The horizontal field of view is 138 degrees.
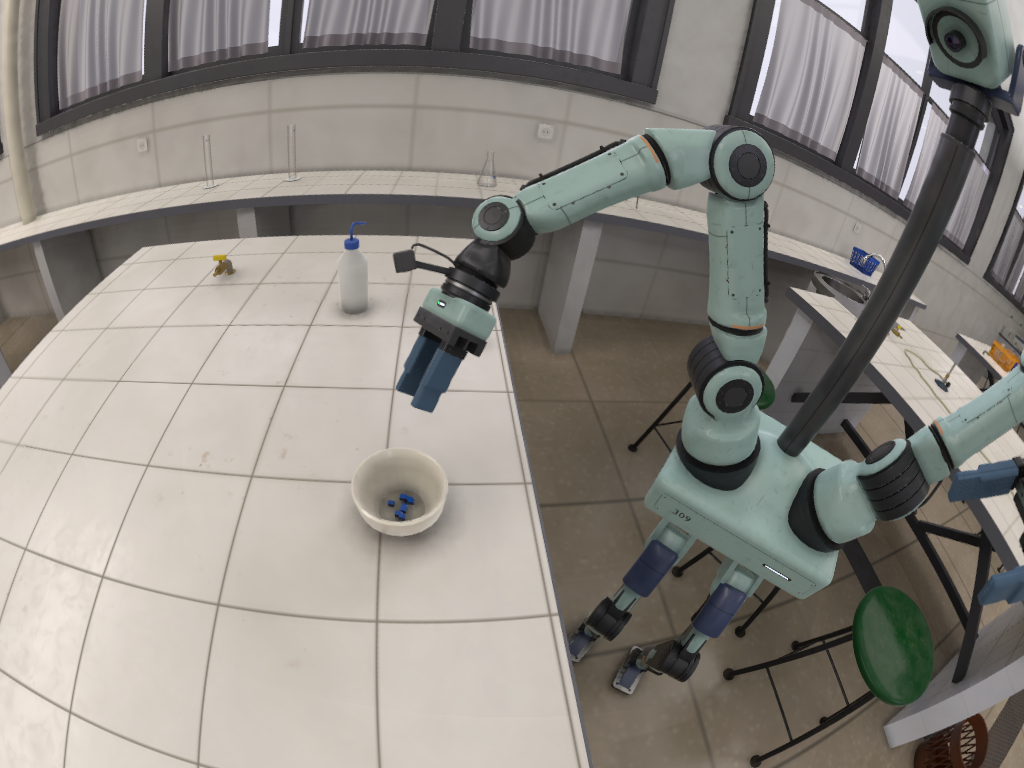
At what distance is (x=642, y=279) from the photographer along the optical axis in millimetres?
2669

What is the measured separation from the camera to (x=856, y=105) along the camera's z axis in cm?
185.4

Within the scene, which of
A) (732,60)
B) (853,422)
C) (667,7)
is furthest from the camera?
(853,422)

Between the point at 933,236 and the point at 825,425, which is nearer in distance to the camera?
the point at 933,236

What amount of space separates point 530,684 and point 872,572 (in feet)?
6.824

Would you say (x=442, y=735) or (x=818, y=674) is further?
(x=818, y=674)

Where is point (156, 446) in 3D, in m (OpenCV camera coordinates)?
(-0.577, 0.101, 0.514)

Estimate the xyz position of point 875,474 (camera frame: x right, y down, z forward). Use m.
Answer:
(0.543, 0.135, 0.460)

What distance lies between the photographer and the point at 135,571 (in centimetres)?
35.9

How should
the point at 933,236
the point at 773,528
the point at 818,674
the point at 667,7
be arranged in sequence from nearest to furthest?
the point at 933,236, the point at 773,528, the point at 818,674, the point at 667,7

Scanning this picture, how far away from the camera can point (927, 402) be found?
1.028 metres

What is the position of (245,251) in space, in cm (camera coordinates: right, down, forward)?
(-81.6, -40.6, 108.0)

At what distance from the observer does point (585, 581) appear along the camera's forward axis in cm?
133.5

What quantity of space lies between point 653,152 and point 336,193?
1.616 metres

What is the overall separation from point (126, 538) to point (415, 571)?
42.5 centimetres

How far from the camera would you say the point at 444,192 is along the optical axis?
173.8cm

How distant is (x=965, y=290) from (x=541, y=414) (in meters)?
5.947

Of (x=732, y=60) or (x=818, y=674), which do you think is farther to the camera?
(x=732, y=60)

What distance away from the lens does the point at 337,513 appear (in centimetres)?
50.8

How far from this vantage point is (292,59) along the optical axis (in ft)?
4.857

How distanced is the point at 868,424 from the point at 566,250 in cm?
253.8

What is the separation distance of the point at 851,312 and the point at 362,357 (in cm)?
205.5

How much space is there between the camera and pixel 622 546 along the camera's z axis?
146.2cm
